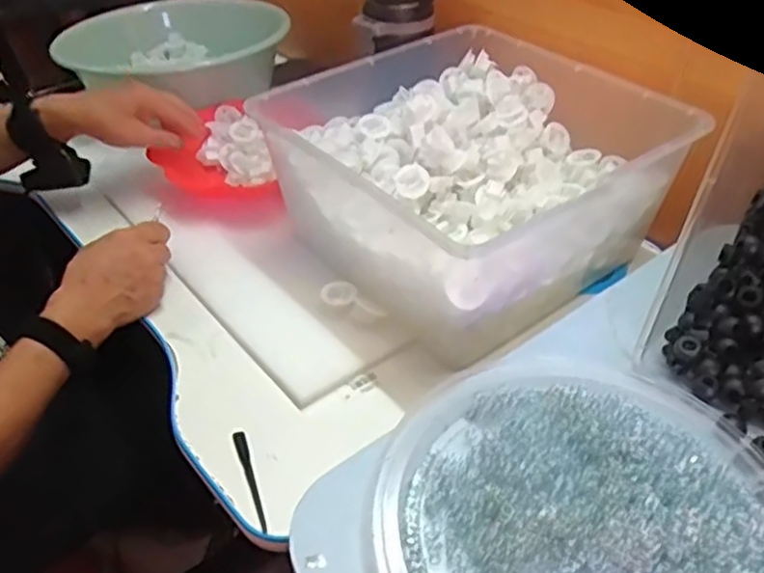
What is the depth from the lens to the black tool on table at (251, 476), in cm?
50.2
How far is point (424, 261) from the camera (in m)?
0.60
